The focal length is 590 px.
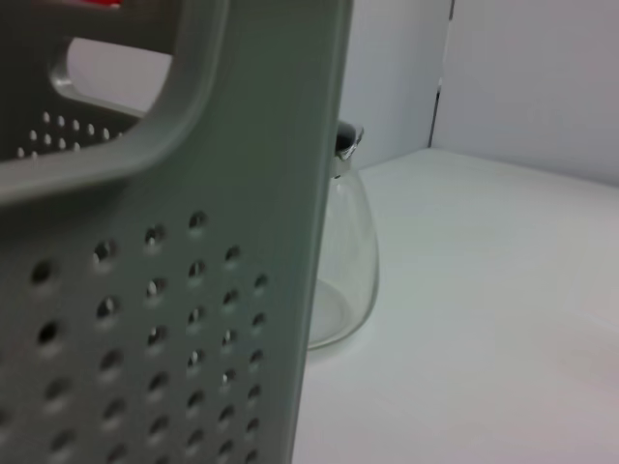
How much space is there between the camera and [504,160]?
2.499 ft

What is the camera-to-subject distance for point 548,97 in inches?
28.24

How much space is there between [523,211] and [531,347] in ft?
0.864

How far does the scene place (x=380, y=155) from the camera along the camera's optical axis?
70.7 centimetres

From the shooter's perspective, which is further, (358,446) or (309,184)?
(358,446)

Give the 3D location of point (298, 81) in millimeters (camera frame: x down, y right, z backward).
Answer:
(-33, -1, -126)

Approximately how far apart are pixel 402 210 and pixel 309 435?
1.078ft

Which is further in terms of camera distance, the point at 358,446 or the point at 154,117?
the point at 358,446

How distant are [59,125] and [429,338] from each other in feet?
0.759

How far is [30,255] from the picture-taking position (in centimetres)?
8.4

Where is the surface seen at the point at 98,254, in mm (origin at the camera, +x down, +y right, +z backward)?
(3, -34, -97)

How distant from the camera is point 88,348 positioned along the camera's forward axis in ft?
0.325

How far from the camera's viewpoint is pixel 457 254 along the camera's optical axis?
472 mm

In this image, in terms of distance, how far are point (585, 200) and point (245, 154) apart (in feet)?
1.964

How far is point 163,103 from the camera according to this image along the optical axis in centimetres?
9.5

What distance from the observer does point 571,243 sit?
1.681 ft

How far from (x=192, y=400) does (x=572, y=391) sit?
0.832ft

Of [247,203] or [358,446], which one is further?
[358,446]

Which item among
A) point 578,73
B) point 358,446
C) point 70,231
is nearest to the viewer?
point 70,231

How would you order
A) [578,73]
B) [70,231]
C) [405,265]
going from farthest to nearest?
[578,73], [405,265], [70,231]

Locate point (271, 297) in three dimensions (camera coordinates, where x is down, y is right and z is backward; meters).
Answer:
(0.015, -0.008, -0.142)

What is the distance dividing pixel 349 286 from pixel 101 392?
24.1 centimetres

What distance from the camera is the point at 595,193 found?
0.655 m
